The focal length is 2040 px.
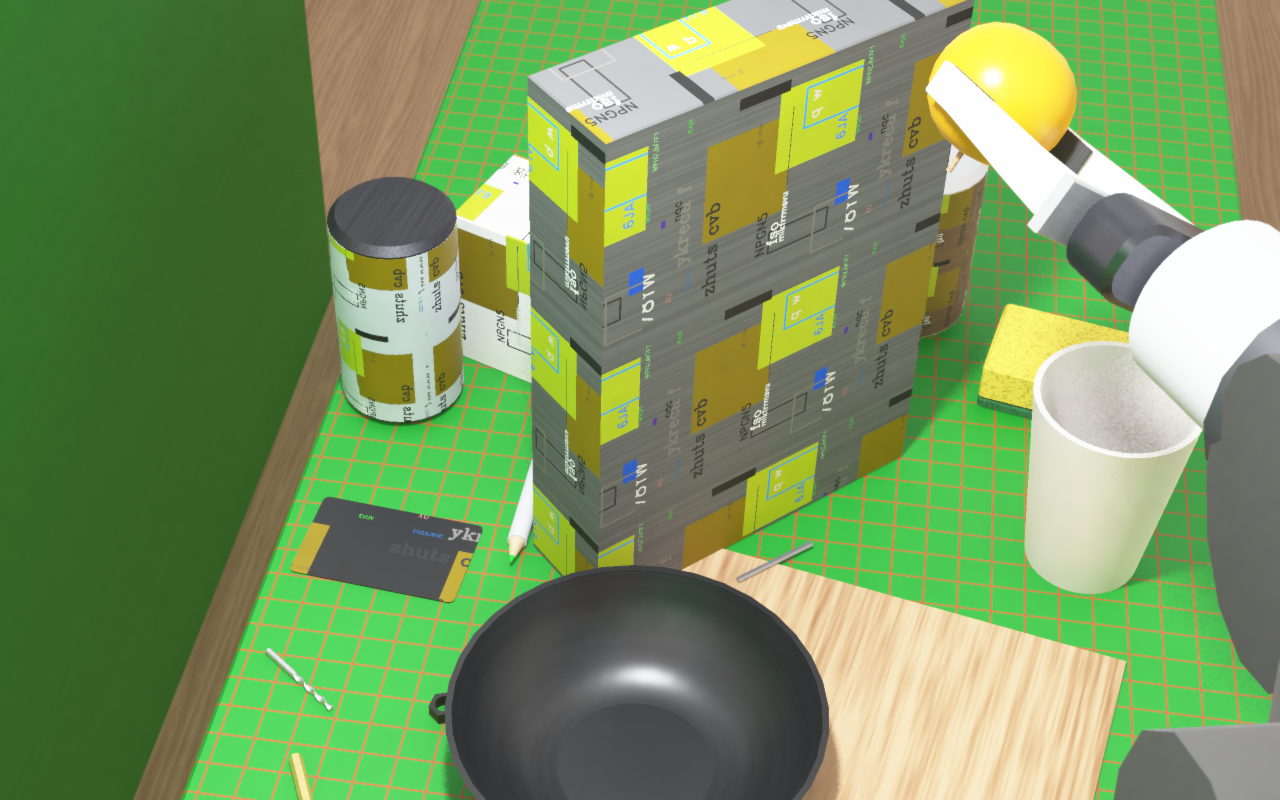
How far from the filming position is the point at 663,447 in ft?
3.14

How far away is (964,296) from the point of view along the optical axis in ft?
3.83

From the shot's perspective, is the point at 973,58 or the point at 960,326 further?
the point at 960,326

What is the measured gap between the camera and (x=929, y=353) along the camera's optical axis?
1.16 m

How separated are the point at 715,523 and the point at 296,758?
0.24m

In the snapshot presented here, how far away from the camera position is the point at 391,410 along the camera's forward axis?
1091 millimetres

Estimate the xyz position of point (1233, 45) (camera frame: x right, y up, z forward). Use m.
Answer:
(0.730, 0.436, 2.510)

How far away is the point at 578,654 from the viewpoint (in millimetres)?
966

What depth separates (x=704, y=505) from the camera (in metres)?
1.01

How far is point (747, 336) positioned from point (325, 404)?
3.647 feet

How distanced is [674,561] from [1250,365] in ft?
1.40

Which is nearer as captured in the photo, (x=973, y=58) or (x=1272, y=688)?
(x=1272, y=688)

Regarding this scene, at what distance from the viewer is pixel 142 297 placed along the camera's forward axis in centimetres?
153.3

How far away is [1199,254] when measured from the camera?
2.295 feet

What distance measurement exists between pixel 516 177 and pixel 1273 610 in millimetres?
570

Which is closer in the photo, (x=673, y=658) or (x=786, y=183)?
(x=786, y=183)

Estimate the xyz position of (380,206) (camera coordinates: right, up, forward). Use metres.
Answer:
(-0.133, 0.099, 1.043)
